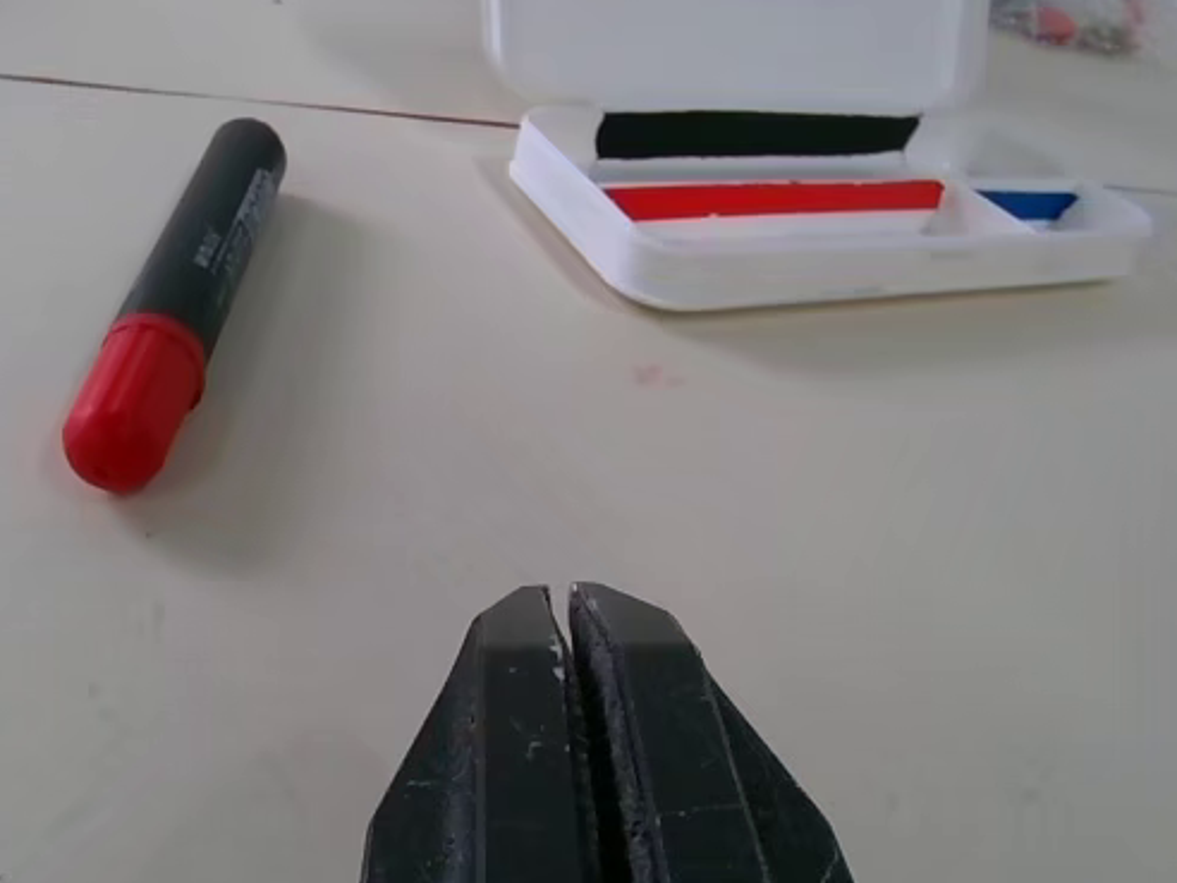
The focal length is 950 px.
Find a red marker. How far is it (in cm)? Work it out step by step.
Pixel: (171, 302)
Edge pixels: (134, 283), (223, 325)
Size in pixels = sqrt((223 - 134)**2 + (325 - 283)**2) = 98 px
Physical size ~ 1.7 cm
Distance from the camera = focal length * physical size / size in pixels = 950 * 1.7 / 98 = 16.5 cm
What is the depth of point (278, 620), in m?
0.143
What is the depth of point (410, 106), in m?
0.297
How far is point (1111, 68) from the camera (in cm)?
51.8
